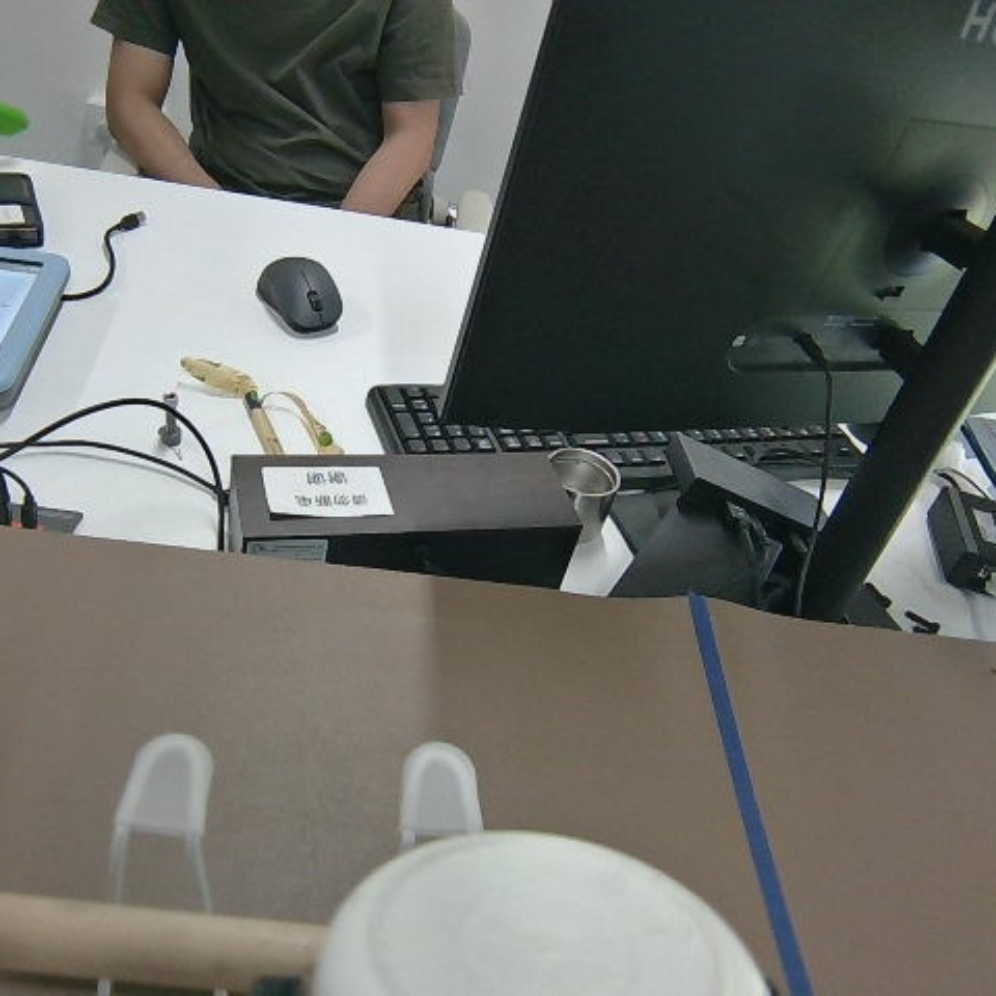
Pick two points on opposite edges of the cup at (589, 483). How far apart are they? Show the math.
True size ≈ 5.8 cm
Endpoints: (577, 449), (603, 519)
Size in pixels = √((603 − 577)² + (519 − 449)²) = 75 px
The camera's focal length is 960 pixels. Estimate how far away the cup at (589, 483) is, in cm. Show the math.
Distance from the camera = focal length × true size / size in pixels = 960 × 5.8 / 75 = 74.2 cm
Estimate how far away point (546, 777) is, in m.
0.441
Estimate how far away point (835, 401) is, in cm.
65.7
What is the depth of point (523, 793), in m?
0.432
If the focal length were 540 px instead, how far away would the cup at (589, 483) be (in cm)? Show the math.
Distance from the camera = focal length × true size / size in pixels = 540 × 5.8 / 75 = 41.8 cm
